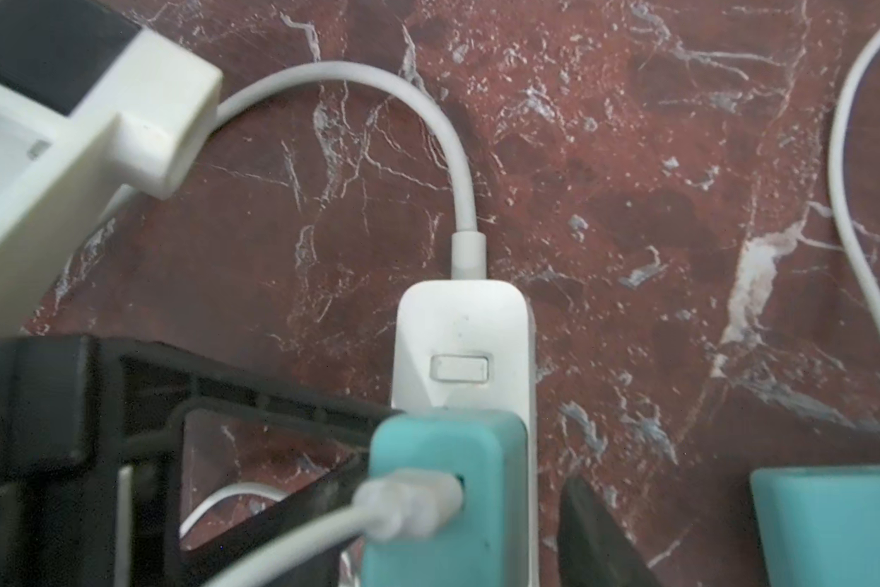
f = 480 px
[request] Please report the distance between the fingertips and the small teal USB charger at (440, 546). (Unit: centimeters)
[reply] 0.8 cm from the fingertips.
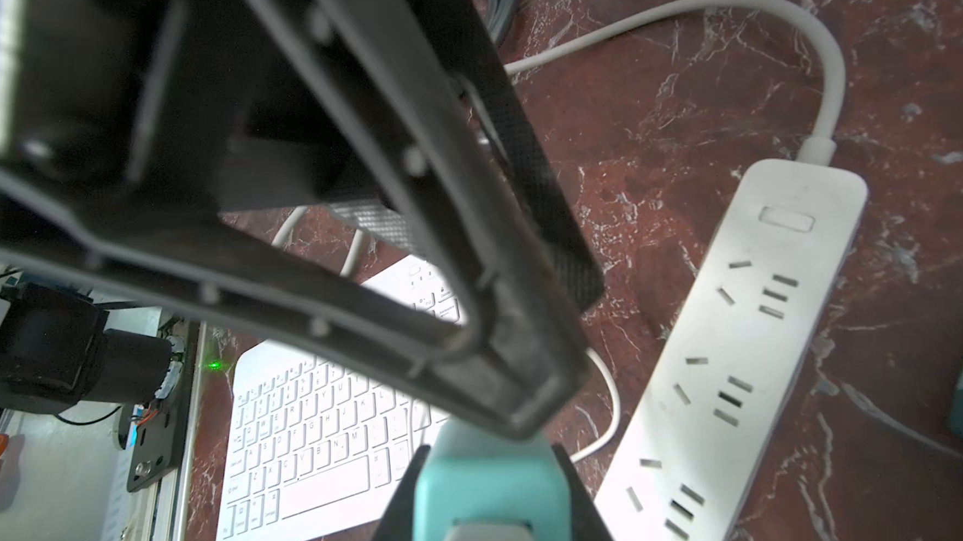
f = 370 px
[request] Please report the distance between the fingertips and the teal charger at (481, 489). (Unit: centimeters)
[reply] 3.9 cm from the fingertips.
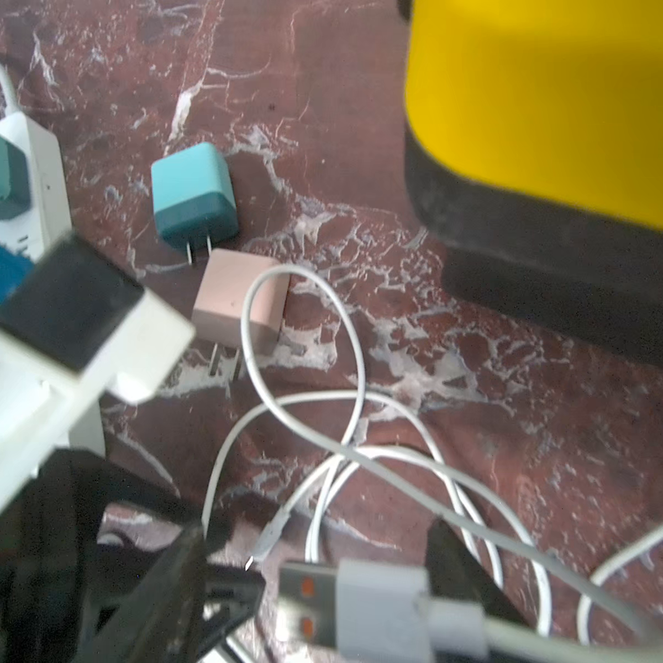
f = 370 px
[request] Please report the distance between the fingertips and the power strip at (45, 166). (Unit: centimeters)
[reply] 27.7 cm from the fingertips.
